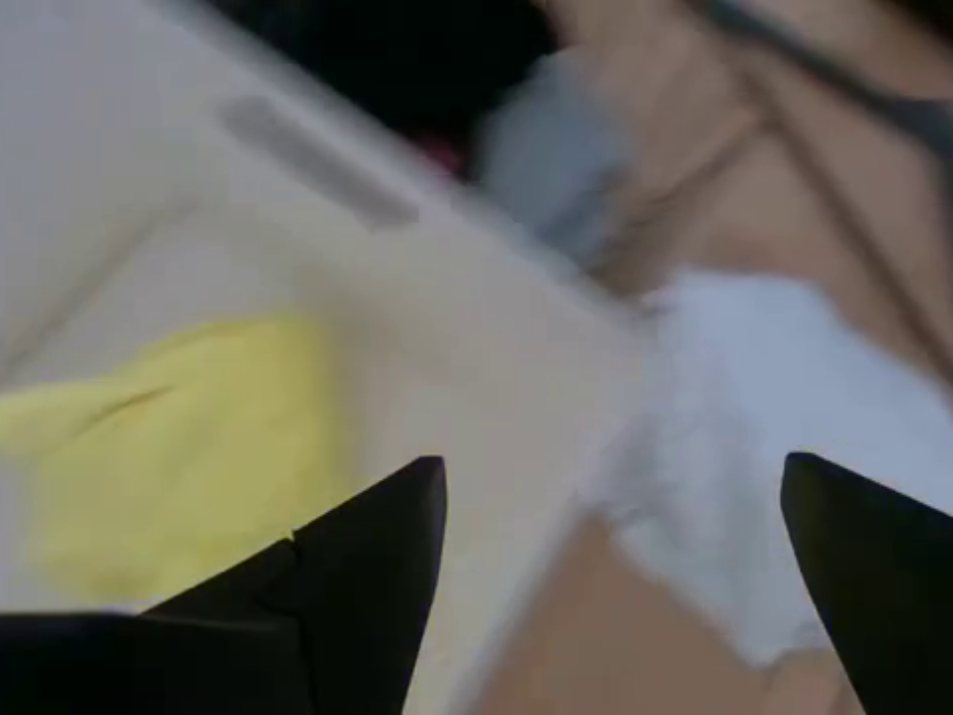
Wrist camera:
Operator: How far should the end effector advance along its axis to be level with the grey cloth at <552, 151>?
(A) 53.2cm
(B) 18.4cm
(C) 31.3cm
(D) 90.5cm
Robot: C
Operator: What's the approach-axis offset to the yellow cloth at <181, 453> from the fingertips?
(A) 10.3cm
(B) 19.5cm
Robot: B
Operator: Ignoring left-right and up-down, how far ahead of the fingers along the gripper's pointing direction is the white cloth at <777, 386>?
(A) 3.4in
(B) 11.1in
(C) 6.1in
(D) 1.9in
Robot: B
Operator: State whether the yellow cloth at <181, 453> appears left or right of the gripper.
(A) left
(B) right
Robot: A
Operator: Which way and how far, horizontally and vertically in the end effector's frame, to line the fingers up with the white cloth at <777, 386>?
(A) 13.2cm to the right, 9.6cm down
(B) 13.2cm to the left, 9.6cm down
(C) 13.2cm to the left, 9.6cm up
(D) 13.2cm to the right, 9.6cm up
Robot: A
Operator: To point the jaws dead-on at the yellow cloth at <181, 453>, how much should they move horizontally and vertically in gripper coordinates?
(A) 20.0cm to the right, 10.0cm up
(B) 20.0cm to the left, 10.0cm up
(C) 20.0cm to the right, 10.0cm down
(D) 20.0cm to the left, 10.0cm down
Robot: D
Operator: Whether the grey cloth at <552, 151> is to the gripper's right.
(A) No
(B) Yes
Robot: A
